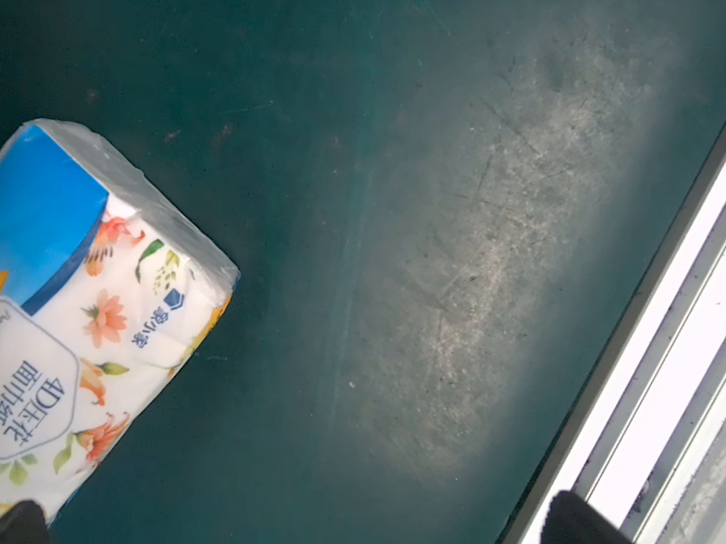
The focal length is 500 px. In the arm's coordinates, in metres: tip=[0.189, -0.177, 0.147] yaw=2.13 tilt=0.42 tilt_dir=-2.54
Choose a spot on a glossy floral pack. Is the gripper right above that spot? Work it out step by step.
Glossy floral pack: pixel (28, 329)
Spot straight below the gripper: (299, 308)
Error right in the image ≈ -0.083 m
Error up in the image ≈ 0.013 m (as if seen from straight overhead; perspective puts the point's pixel below the landing spot)
Image right, in the arm's axes = (cos(yaw), sin(yaw)) = (cos(2.13), sin(2.13)) = (-0.531, 0.848)
Image up, in the arm's axes = (-sin(yaw), cos(yaw)) = (-0.848, -0.531)
Move = error right × image right + error up × image up = -0.083 × (-0.531, 0.848) + 0.013 × (-0.848, -0.531) = (0.033, -0.077) m
Target = tip + move = (0.189, -0.177) + (0.033, -0.077) = (0.222, -0.254) m
Distance to move = √(0.033² + (-0.077)²) = 0.084 m
Lined up (within 0.02 m)? 0.084 ≥ 0.02, so no
